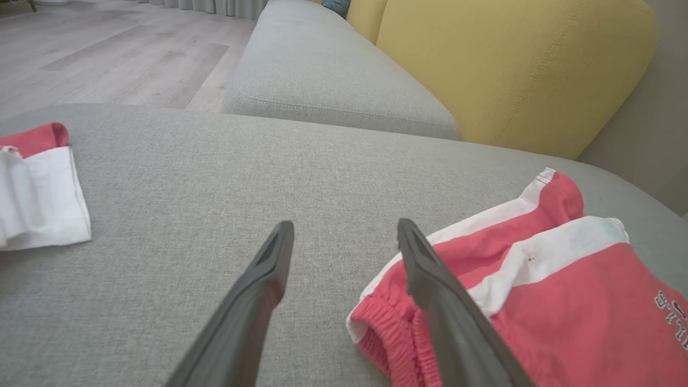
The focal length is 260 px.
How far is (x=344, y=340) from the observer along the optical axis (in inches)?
6.02

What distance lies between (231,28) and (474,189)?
9.880 ft

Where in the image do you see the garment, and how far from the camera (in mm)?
[517, 301], 180 mm

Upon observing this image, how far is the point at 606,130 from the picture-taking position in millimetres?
642

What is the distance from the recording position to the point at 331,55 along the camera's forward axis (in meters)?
0.75

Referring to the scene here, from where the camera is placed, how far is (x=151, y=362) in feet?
0.42

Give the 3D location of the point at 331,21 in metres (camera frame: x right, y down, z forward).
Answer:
(-0.067, -0.932, 1.453)

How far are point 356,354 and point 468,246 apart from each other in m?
0.12

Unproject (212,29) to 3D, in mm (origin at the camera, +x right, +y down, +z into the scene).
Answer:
(-1167, -1456, 2353)

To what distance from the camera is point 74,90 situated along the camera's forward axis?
106.3 cm

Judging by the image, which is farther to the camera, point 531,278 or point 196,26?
point 196,26

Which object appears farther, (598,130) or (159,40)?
(159,40)

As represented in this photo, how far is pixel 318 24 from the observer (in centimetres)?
121.8

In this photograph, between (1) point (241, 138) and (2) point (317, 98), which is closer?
(1) point (241, 138)

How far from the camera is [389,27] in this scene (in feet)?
4.19

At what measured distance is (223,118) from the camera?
35.3 centimetres

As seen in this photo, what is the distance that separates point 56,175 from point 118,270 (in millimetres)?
118

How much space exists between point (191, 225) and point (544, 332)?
0.844 feet
